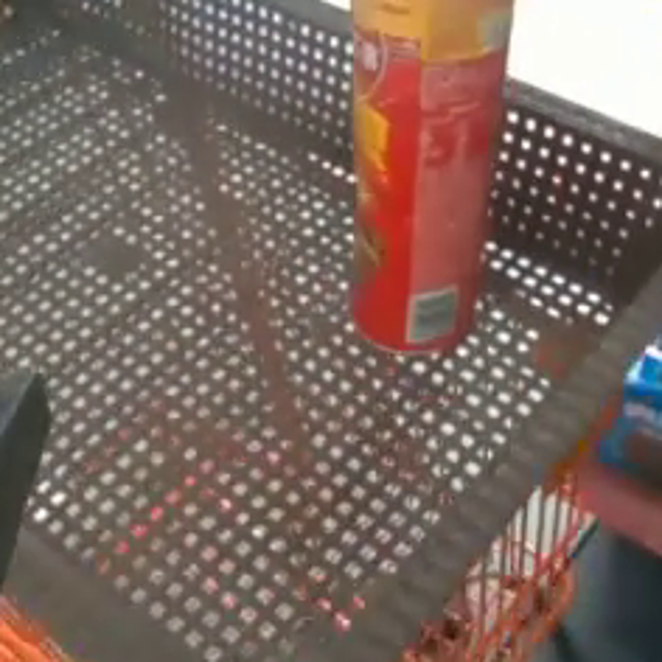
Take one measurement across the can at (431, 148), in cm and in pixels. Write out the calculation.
Real size ~ 5.5 cm
Endpoints: (354, 148), (492, 148)
Size in the image = 492 - 354 = 138 px
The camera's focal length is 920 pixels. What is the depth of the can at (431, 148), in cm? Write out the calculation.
Distance from the camera = focal length * real size / size in the image = 920 * 5.5 / 138 = 36.7 cm
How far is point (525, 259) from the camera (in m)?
0.503
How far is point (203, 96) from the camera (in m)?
0.588
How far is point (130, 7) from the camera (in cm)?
59.5
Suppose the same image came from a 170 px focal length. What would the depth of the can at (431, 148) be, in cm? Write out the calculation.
Distance from the camera = focal length * real size / size in the image = 170 * 5.5 / 138 = 6.8 cm
